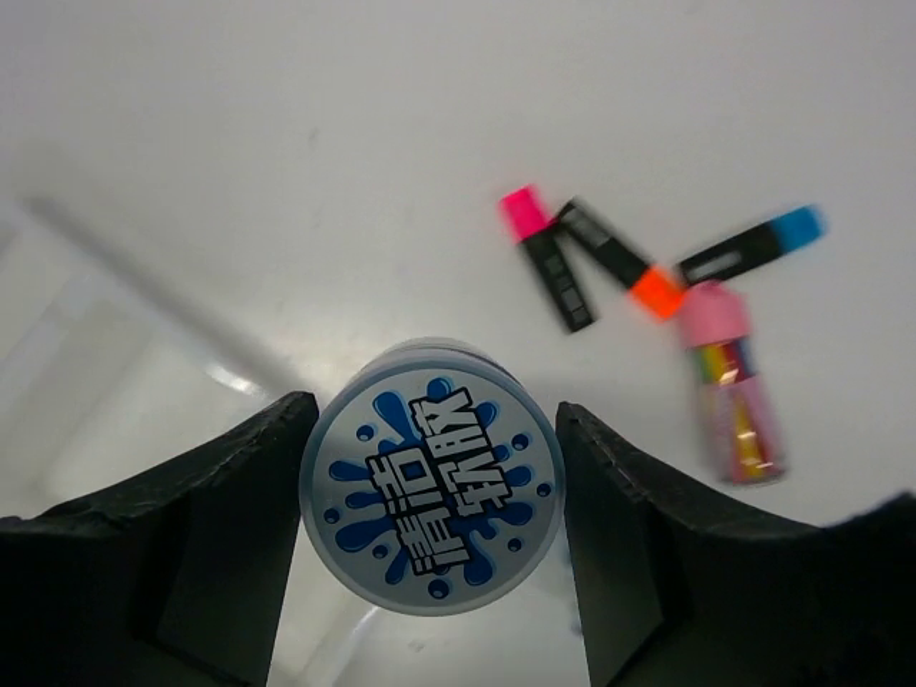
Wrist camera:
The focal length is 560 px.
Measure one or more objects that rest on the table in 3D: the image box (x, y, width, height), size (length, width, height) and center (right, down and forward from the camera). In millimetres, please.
black highlighter pen: [500, 186, 94, 146], [103, 25, 15], [61, -57, 391] mm

